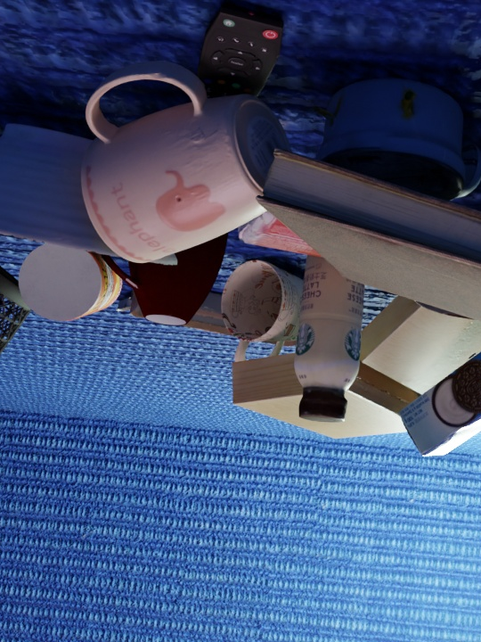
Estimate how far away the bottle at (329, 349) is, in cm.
70.3
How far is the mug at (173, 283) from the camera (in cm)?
70.9
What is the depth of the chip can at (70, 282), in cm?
73.1
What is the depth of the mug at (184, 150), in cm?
47.2
